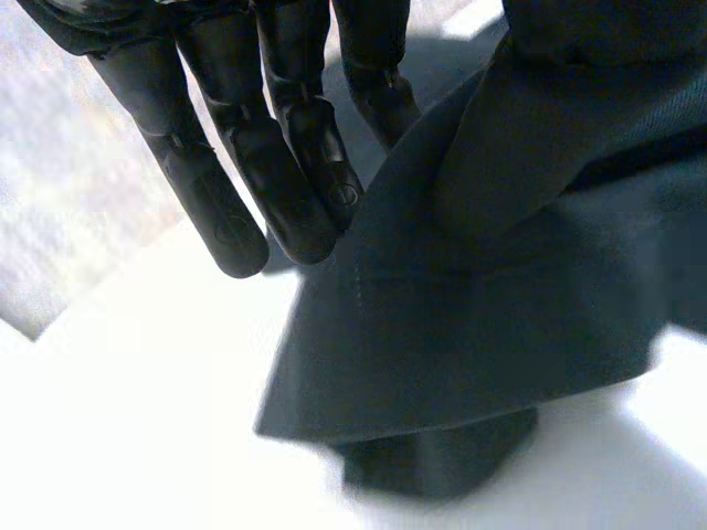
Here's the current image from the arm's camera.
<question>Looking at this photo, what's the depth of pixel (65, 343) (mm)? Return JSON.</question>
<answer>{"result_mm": 471}</answer>
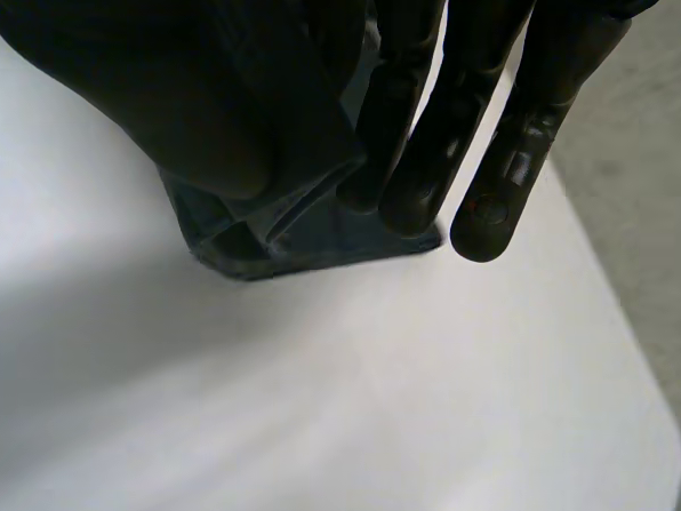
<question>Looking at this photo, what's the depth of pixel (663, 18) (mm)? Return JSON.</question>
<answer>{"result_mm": 590}</answer>
